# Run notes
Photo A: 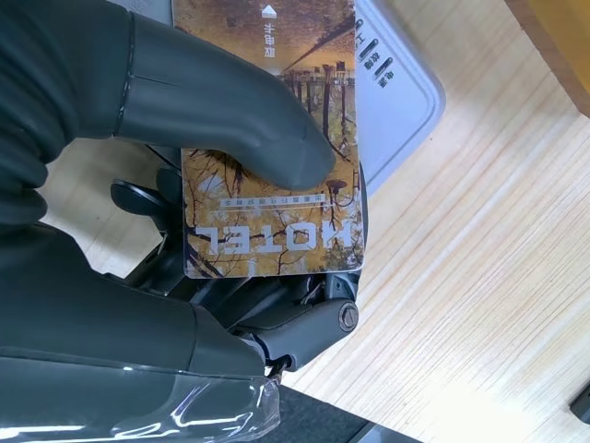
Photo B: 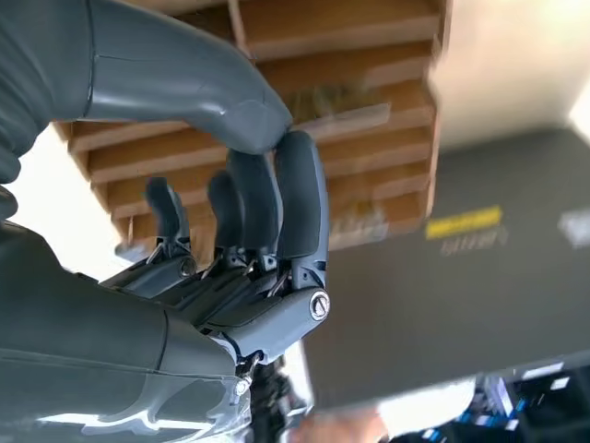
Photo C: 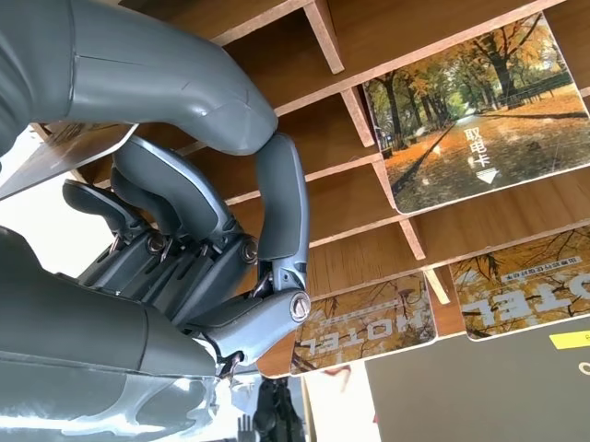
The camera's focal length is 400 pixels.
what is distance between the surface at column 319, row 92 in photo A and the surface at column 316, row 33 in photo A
Roughly 1.8 cm.
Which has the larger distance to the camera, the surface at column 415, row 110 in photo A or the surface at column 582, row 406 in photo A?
The surface at column 582, row 406 in photo A.
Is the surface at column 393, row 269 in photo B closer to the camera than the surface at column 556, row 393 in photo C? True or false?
False.
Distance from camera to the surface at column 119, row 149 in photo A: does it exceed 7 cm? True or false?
True.
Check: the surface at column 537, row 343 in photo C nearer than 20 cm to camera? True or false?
False.
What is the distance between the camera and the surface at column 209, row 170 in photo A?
Roughly 12.6 cm.
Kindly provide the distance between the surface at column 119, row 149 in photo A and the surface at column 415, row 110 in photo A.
Roughly 13.5 cm.
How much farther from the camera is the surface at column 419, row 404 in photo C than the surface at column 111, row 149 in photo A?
10.2 cm.
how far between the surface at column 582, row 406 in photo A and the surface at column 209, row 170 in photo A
Roughly 32.0 cm.
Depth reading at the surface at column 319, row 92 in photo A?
Roughly 12.7 cm.
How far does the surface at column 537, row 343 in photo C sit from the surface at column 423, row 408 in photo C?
Roughly 10.2 cm.
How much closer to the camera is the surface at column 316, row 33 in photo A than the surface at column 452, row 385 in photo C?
16.4 cm.
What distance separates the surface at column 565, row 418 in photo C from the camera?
Roughly 25.9 cm.
